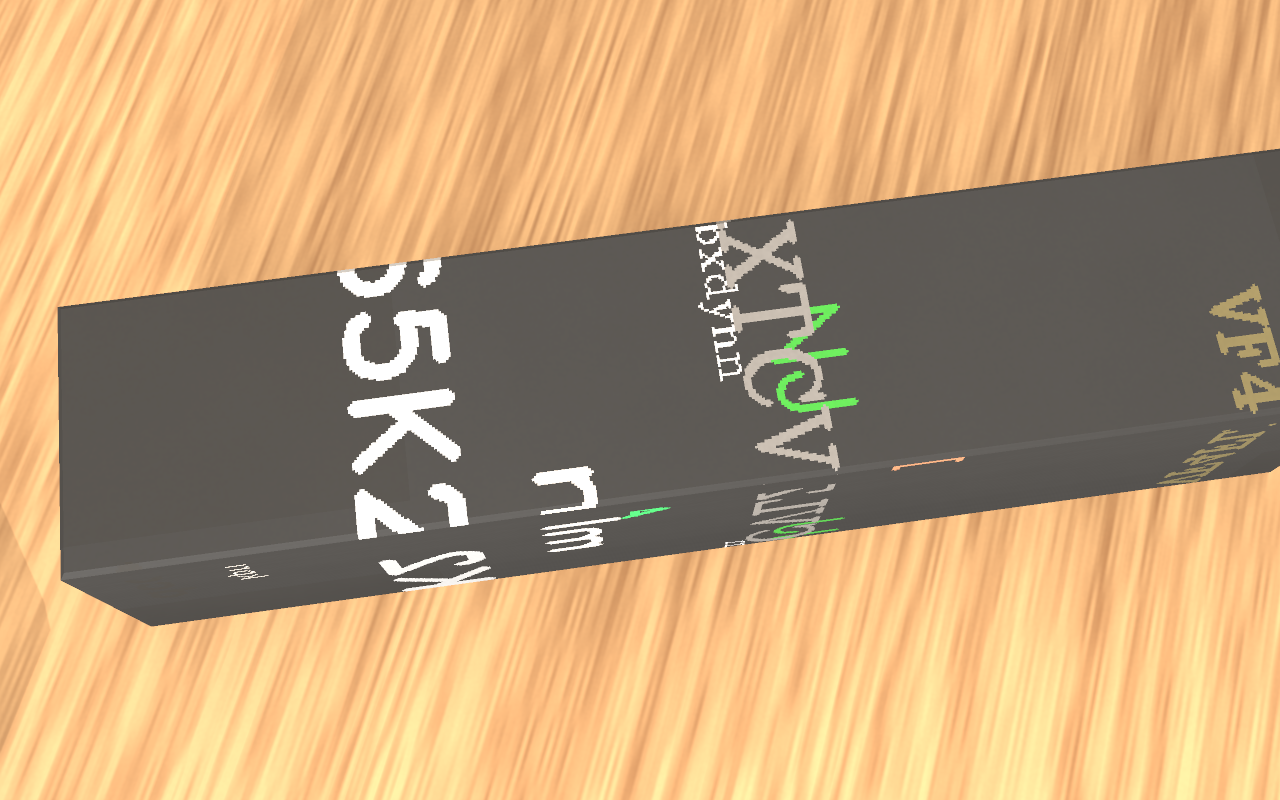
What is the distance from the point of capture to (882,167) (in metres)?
0.268

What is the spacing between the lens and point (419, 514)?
0.206 m

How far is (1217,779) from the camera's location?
233mm

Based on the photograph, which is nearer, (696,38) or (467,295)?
(467,295)

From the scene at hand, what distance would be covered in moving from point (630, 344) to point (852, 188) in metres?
0.074

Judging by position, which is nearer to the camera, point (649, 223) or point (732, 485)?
point (732, 485)

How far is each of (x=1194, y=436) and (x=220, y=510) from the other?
0.144 meters

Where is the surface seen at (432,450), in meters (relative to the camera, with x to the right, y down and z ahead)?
(-0.030, 0.007, 0.209)

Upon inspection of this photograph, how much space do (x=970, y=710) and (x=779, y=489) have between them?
0.056 m

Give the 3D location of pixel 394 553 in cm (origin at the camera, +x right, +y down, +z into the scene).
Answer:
(-3.7, 2.3, 21.6)

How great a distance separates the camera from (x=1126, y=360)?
0.212 m

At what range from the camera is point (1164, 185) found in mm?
221

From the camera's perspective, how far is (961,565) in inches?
9.61

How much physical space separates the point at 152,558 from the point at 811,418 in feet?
0.315

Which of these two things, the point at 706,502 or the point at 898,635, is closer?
the point at 706,502

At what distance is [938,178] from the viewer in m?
0.267

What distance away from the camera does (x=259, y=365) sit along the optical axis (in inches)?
8.38
